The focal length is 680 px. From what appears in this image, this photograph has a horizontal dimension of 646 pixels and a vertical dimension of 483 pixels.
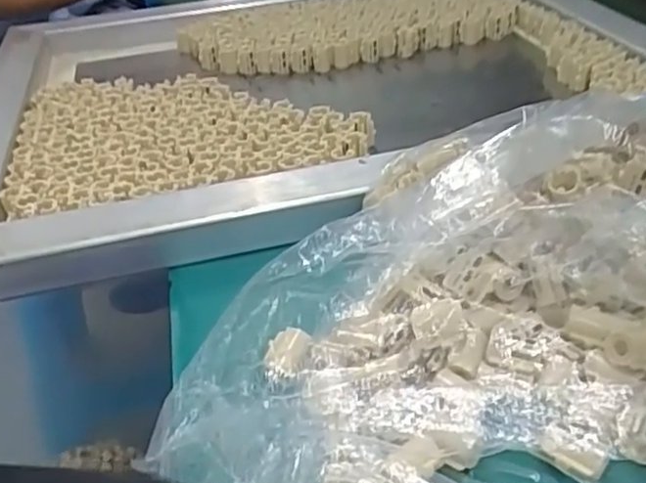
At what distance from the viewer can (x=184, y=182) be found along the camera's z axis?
0.390 m

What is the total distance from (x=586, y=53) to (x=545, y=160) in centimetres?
25.5

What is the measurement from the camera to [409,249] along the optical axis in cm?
29.2

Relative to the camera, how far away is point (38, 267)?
34.4cm

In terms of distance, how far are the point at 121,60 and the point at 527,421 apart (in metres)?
0.544

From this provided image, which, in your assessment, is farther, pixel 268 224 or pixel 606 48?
pixel 606 48

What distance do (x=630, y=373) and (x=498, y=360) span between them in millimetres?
49

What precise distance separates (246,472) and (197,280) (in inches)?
5.76

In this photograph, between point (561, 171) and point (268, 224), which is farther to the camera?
point (268, 224)

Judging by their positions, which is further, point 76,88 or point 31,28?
point 31,28

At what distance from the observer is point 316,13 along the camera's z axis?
63.0 cm

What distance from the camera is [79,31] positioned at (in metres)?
0.647

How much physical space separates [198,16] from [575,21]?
334 millimetres

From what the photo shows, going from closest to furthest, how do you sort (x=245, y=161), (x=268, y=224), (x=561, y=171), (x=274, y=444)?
(x=274, y=444), (x=561, y=171), (x=268, y=224), (x=245, y=161)

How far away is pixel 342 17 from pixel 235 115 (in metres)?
0.208

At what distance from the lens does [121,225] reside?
352mm

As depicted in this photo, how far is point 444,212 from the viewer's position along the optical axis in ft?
0.974

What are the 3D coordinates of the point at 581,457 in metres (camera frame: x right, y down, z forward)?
(0.089, 0.074, 0.233)

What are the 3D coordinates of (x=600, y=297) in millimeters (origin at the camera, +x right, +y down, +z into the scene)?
(118, 24, 289)

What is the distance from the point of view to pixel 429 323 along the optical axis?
0.258m

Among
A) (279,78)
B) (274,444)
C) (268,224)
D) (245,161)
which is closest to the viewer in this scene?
(274,444)

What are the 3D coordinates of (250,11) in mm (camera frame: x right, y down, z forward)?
(-68, -216, 643)

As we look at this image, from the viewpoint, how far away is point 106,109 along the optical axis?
1.612 feet
